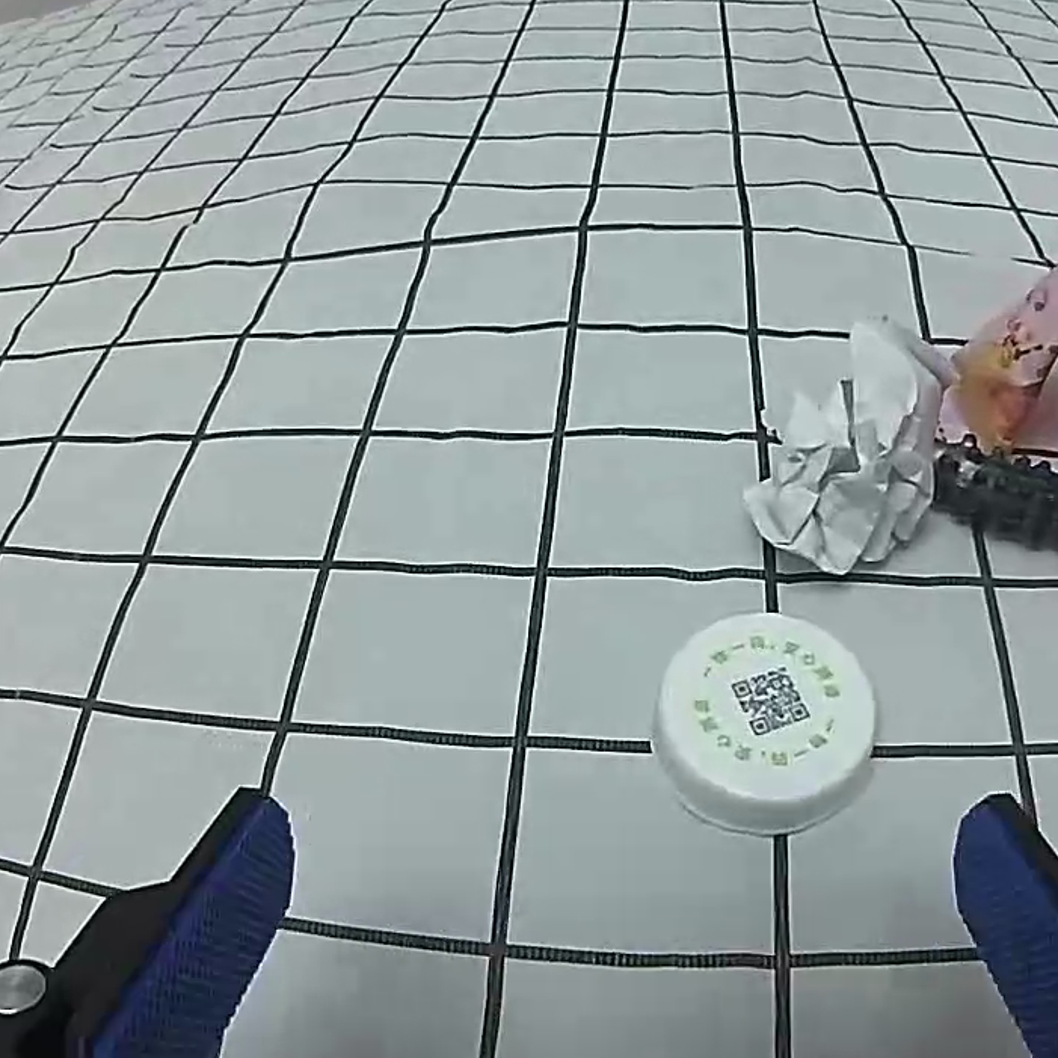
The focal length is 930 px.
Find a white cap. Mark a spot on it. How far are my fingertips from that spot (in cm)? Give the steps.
Where the fingertips would meet: pixel (625, 792), depth ≈ 13.1 cm
White cap: pixel (762, 737), depth ≈ 15.1 cm
Forward = object depth − fingertip depth = 15.1 − 13.1 = 2.0 cm
Right of the fingertips ≈ 2.3 cm
Down from the fingertips ≈ -0.4 cm
Total distance = √(forward² + right² + down²) = √(2.0² + 2.3² + (-0.4)²) = 3.1 cm
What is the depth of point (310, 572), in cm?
18.9
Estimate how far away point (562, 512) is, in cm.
19.7
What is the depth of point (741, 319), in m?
0.235
